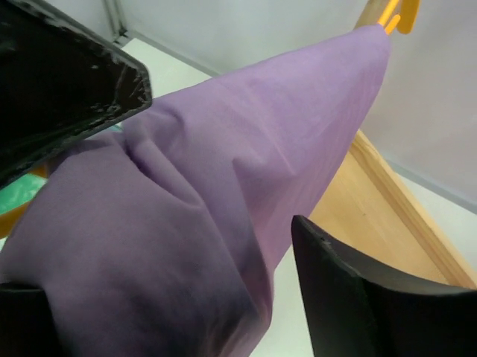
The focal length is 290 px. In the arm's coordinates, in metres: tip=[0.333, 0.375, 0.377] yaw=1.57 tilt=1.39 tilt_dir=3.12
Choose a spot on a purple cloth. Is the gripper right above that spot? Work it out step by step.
Purple cloth: pixel (153, 238)
Where the gripper would land: (231, 220)
Gap right in the image ≈ -0.028 m
Gap up in the image ≈ -0.030 m
Image right, in the arm's axes = (cos(yaw), sin(yaw)) = (cos(1.57), sin(1.57)) = (0.001, 1.000)
Image up, in the arm's axes = (-sin(yaw), cos(yaw)) = (-1.000, 0.001)
Move = gap right × image right + gap up × image up = -0.028 × (0.001, 1.000) + (-0.030) × (-1.000, 0.001) = (0.030, -0.028) m
Target = tip + move = (0.333, 0.375) + (0.030, -0.028) = (0.363, 0.347) m
Length of the move = √(0.030² + (-0.028)²) = 0.041 m
Lined up (within 0.02 m)? 0.041 ≥ 0.02, so no
